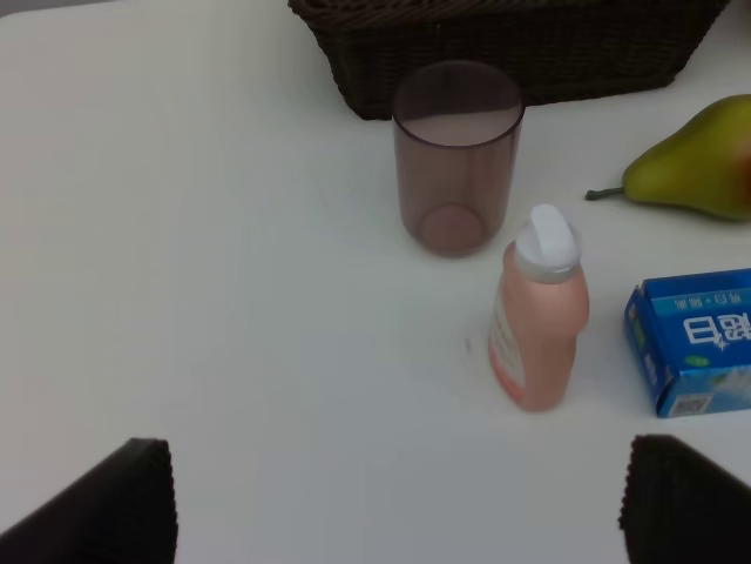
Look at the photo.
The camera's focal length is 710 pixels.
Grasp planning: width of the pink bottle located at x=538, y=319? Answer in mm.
My estimate is 36 mm.
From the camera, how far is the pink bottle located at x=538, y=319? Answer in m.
Estimated at 0.256 m.
